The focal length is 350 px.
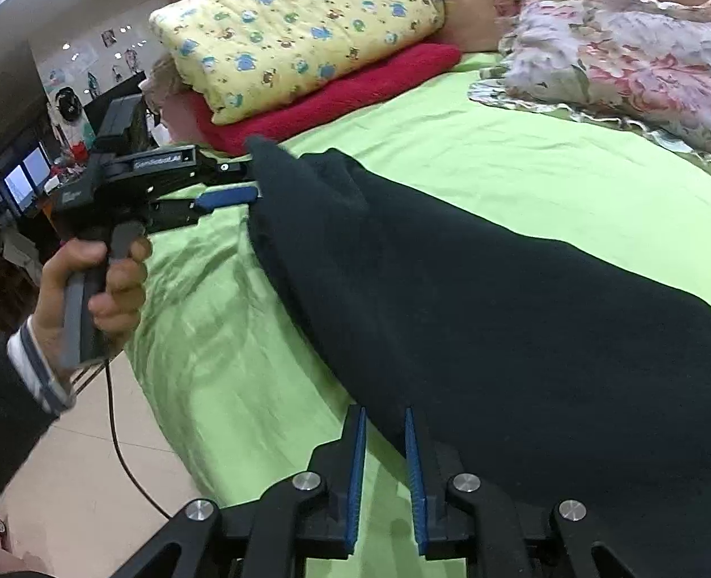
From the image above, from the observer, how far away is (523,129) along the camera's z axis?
1.104 ft

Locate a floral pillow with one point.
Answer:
[642,70]

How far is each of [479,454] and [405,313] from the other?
0.264 feet

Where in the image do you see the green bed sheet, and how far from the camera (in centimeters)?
(557, 178), 26.1 centimeters

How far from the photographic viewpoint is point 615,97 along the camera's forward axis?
287mm

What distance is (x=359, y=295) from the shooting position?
188 mm

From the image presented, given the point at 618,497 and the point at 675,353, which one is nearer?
the point at 618,497

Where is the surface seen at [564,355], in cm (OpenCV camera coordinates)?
(9.8, 2.9, 14.1)

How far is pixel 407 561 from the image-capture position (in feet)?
0.36

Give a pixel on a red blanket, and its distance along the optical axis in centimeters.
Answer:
(342, 93), 49.3 centimeters

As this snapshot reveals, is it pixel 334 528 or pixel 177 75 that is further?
pixel 177 75

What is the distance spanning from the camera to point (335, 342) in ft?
0.57

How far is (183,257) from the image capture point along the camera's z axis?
32.3cm

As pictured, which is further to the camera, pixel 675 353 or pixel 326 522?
pixel 675 353

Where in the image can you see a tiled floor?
(104, 462)

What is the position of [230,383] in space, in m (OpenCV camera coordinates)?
(-0.077, 0.056, 0.199)

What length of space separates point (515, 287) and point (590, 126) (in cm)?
30.7

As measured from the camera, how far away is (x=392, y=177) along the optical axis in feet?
1.06

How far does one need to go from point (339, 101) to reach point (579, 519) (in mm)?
560

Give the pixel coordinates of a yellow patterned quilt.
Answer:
(302, 25)

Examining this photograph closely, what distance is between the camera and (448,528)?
61 millimetres

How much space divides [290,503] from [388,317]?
121mm
